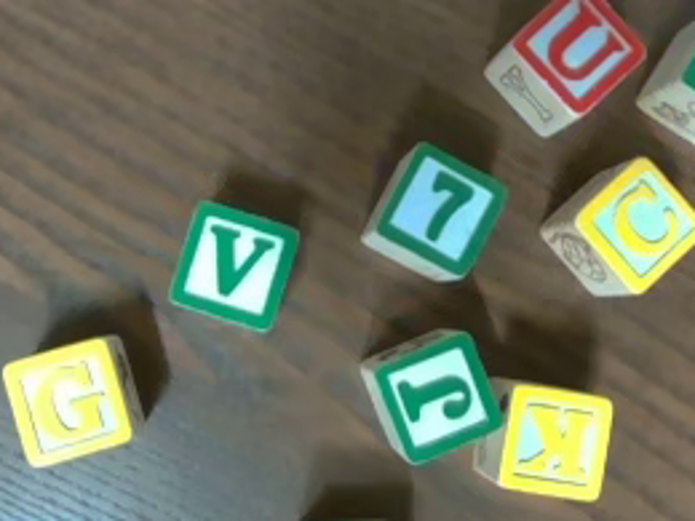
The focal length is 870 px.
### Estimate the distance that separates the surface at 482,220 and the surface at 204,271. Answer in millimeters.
80 millimeters

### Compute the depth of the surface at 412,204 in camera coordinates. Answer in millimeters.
250 millimeters

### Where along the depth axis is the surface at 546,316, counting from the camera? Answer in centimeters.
28.4 centimeters

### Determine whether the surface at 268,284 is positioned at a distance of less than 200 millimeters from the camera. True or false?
False

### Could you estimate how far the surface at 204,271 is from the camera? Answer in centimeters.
24.1 centimeters

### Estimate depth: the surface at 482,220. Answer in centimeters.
25.2 centimeters

